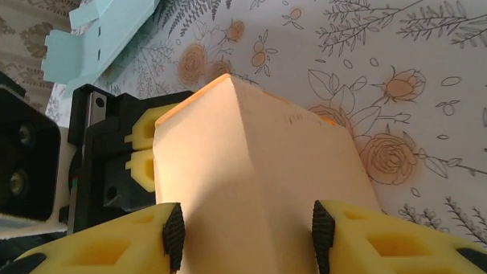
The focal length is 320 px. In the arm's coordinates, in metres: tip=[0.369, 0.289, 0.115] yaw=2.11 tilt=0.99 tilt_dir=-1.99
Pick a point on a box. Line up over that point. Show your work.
Box: pixel (251, 169)
Spot straight below the gripper: (249, 215)
Error right in the image ≈ 0.006 m
Error up in the image ≈ 0.013 m
Image right, in the arm's axes = (cos(yaw), sin(yaw)) = (cos(2.11), sin(2.11)) = (-0.513, 0.858)
Image up, in the arm's axes = (-sin(yaw), cos(yaw)) = (-0.858, -0.513)
Move = error right · image right + error up · image up = 0.006 · (-0.513, 0.858) + 0.013 · (-0.858, -0.513) = (-0.014, -0.002) m
New position = tip + move = (0.369, 0.289) + (-0.014, -0.002) = (0.355, 0.287) m
Length of the move = √((-0.014)² + (-0.002)²) = 0.014 m
Lined up to begin with (within 0.02 m)? 0.014 < 0.02, so yes
